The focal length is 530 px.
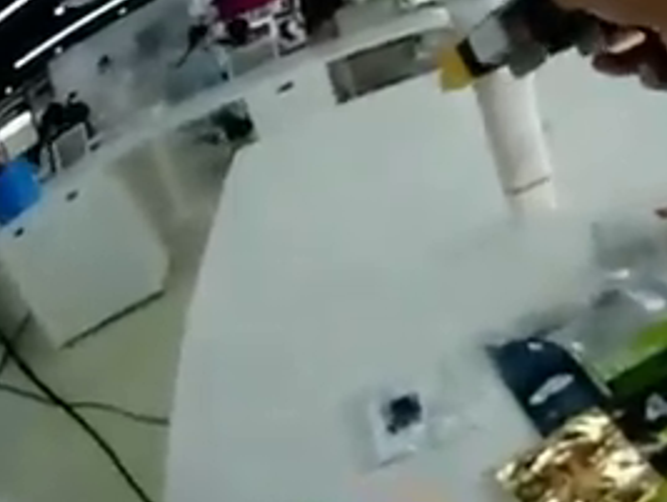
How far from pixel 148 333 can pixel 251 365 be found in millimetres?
2198

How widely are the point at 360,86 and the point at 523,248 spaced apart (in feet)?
9.882

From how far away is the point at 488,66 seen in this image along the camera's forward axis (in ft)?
0.990

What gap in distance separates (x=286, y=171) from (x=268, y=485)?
1.934 feet

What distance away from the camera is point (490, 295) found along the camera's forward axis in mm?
347

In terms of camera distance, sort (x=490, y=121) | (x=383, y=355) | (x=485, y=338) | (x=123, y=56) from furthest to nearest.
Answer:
(x=123, y=56) → (x=490, y=121) → (x=383, y=355) → (x=485, y=338)

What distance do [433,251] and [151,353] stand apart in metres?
2.073

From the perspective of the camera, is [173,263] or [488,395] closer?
[488,395]

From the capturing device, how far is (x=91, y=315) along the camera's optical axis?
269.9cm

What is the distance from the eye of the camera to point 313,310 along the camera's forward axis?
16.92 inches

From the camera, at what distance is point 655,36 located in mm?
227

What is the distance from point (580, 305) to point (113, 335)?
2.667 m

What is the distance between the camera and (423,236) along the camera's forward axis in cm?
46.0

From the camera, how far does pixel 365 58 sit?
314.1 centimetres

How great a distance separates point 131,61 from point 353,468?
5647mm

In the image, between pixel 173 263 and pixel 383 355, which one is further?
pixel 173 263

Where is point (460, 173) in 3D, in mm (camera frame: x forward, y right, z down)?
(548, 134, -83)

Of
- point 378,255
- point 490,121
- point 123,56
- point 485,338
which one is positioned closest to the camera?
point 485,338

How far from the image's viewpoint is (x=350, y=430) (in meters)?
0.297

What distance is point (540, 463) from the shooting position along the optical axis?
217 mm

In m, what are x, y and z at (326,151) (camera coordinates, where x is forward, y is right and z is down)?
(0.833, -0.017, -0.155)

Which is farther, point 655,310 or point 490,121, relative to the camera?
point 490,121

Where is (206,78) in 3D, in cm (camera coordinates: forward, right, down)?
(418.6, -114.4, -138.2)
